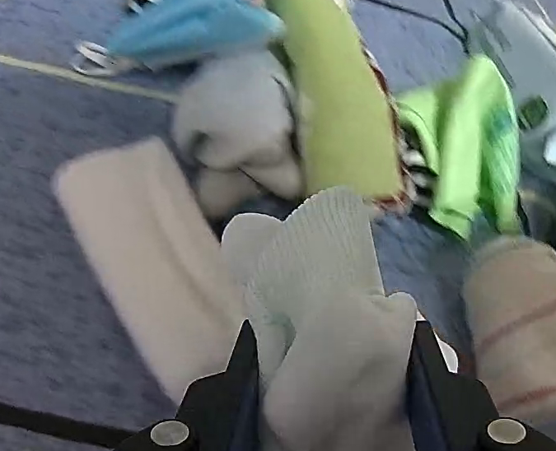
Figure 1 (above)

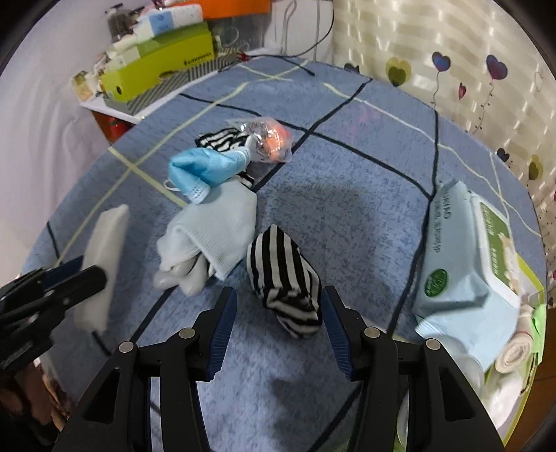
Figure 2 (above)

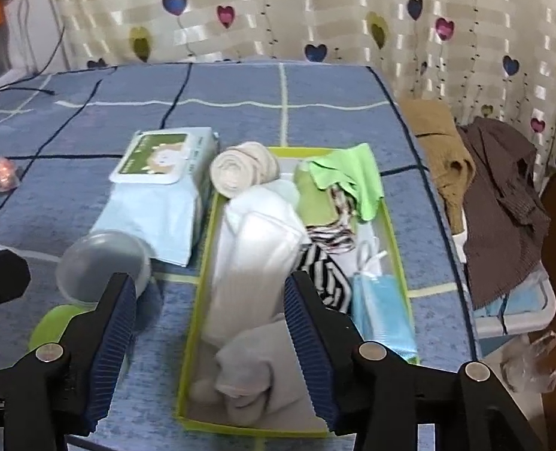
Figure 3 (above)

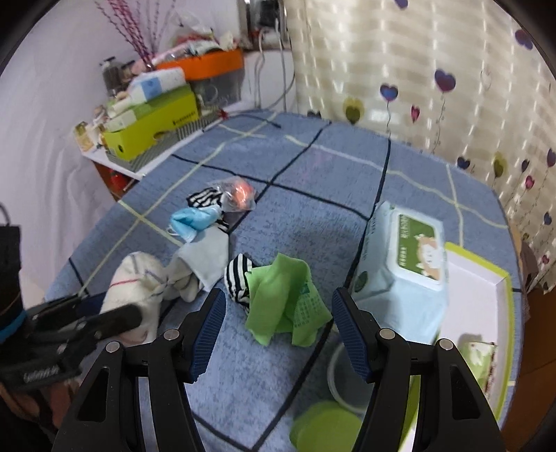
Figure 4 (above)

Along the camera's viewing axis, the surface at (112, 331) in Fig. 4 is 101 millimeters out.
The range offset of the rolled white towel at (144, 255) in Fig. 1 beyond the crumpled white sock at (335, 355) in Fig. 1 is 73 millimeters.
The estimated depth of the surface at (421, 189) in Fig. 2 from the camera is 199 millimeters.
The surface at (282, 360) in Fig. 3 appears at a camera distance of 206 millimeters.
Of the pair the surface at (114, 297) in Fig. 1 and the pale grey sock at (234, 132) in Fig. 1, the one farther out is the pale grey sock at (234, 132) in Fig. 1.
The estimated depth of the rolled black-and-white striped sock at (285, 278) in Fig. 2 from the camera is 133 millimeters.
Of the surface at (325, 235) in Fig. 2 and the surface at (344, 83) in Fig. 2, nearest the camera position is the surface at (325, 235) in Fig. 2.
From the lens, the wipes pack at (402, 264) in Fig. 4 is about 161 millimeters away.
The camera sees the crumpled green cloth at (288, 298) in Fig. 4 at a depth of 189 millimeters.
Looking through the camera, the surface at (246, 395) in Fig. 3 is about 198 millimeters away.
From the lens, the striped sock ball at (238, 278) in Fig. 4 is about 215 millimeters away.
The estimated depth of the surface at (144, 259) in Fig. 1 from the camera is 163 millimeters.
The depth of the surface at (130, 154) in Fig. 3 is 317 millimeters.
